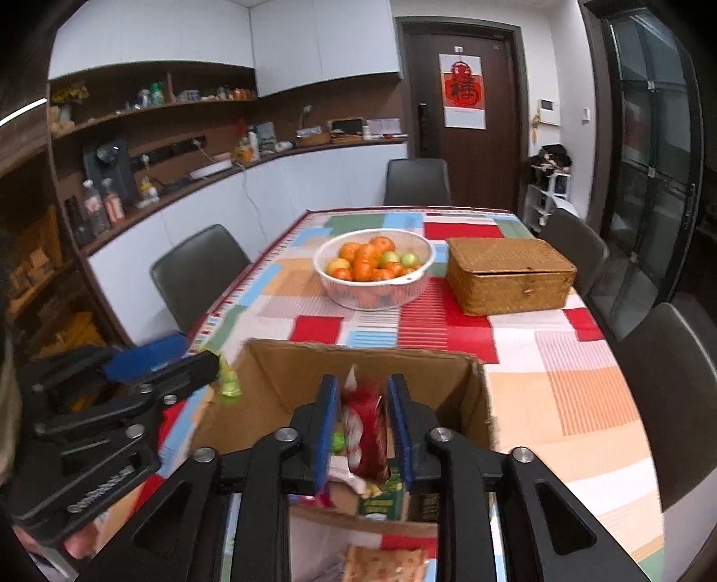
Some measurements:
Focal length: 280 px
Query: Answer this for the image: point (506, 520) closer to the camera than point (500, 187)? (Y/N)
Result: Y
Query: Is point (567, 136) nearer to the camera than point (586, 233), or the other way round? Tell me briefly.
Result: I'd say point (586, 233).
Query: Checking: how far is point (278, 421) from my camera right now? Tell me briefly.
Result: About 32 centimetres from the camera.
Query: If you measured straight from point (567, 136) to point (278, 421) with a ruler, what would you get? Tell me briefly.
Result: Roughly 238 centimetres in a straight line.
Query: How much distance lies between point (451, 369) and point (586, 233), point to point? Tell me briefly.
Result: 66 centimetres or so.
